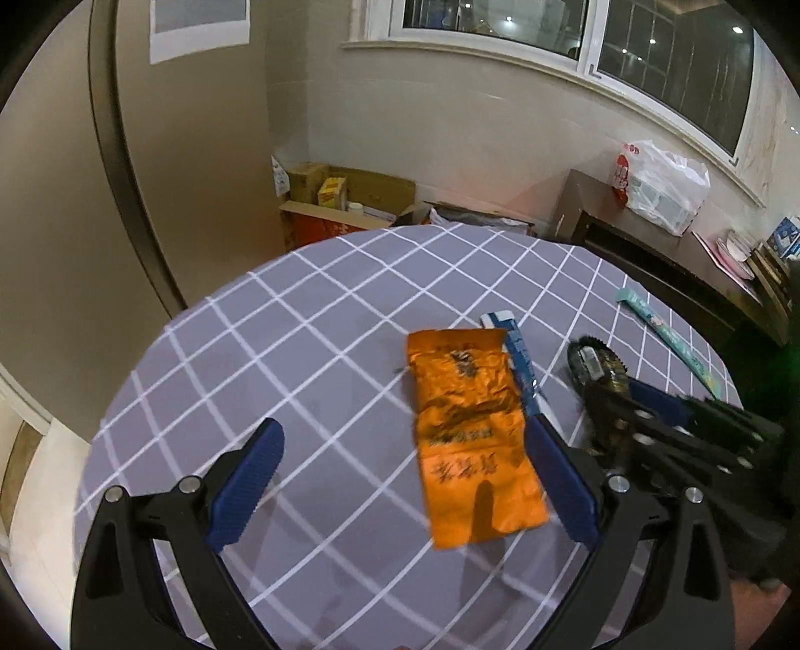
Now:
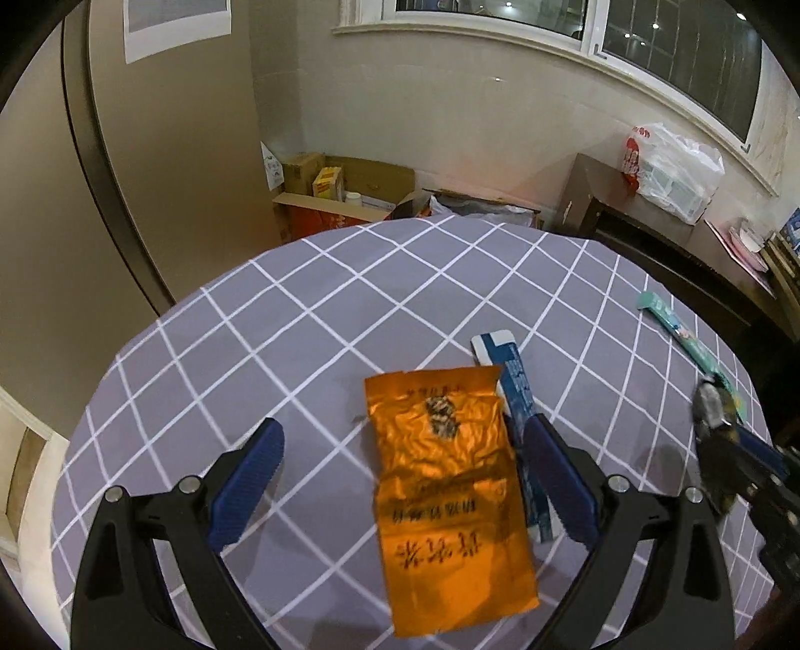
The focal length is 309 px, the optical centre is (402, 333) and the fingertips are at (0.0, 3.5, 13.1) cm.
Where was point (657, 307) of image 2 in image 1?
[633, 299]
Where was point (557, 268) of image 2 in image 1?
[548, 268]
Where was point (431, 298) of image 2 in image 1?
[447, 286]
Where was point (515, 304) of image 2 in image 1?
[513, 293]
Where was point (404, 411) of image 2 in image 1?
[437, 358]
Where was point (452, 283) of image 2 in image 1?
[463, 276]
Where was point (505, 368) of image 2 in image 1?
[508, 335]
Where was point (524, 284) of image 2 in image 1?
[520, 278]
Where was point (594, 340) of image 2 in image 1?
[577, 322]
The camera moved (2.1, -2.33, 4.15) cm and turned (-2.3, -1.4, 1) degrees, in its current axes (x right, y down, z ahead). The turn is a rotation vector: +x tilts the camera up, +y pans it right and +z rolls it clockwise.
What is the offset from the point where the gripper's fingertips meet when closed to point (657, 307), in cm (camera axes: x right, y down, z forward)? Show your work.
In image 1: (633, 299)
Lens distortion: too large to triangulate
Depth by eye ≈ 17.7 cm
Right of the camera ≈ 19.7 cm
Down from the camera ≈ -2.1 cm
From the fingertips = (right, down, depth) - fingertips = (19.7, -2.1, 17.7) - (0.0, 3.5, 13.1) = (19.7, -5.6, 4.6) cm
Between the fingers? no
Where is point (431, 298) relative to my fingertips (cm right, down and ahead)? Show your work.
In image 1: (447, 286)
Lens distortion: small
Corrected for the turn = (447, 286) rotated by (2.3, 1.4, -1) degrees = (454, 272)
Disparity in y = 272 - 298 = -26 px
Pixels from centre = 272 - 333 = -61 px
Depth = (focal length · move down - pixels from centre · move ahead) / disparity = (309 · (-2.33) - (-61) · 4.15) / (-26) = (-719.97 - (-253.15)) / (-26) = -466.82 / (-26) = 18.0 cm
Right of the camera = (x - centre x) · depth / focal length = (431 - 402) · 18.0 / 309 = 1.7 cm
Down from the camera = (y - centre y) · depth / focal length = (298 - 333) · 18.0 / 309 = -2.0 cm
From the fingertips = (right, down, depth) - fingertips = (1.7, -2.0, 18.0) - (0.0, 3.5, 13.1) = (1.7, -5.5, 4.9) cm
Between the fingers? no
